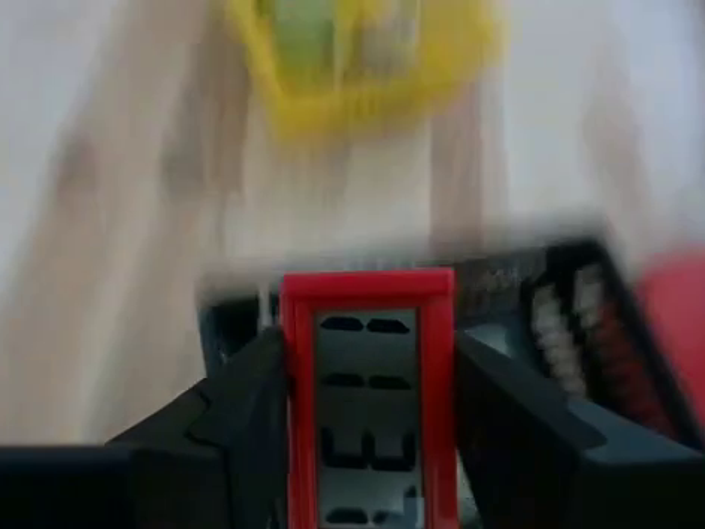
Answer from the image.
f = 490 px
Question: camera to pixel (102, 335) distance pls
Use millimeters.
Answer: ~184 millimeters

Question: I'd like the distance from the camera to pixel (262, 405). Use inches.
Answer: ~3.0 inches

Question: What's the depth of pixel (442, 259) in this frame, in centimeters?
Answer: ~17.7 centimeters

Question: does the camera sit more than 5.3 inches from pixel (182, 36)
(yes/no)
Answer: yes

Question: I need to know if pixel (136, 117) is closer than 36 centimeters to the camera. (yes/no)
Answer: yes

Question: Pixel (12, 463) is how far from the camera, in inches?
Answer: ~1.3 inches

